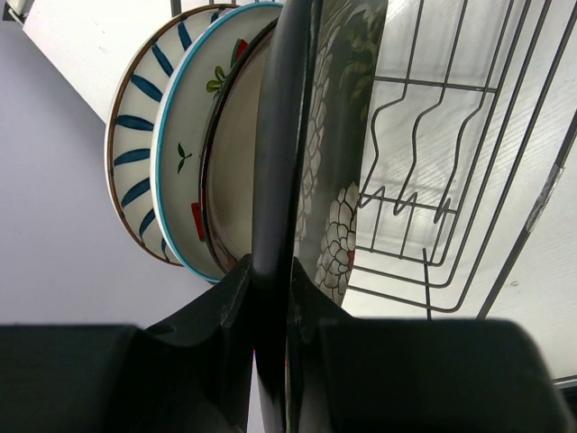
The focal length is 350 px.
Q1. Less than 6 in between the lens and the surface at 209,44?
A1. Nope

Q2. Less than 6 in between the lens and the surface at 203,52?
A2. Nope

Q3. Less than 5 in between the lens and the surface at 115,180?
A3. Nope

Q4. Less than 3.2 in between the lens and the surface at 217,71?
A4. Nope

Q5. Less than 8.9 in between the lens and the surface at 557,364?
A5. Nope

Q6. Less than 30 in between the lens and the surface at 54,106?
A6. Yep

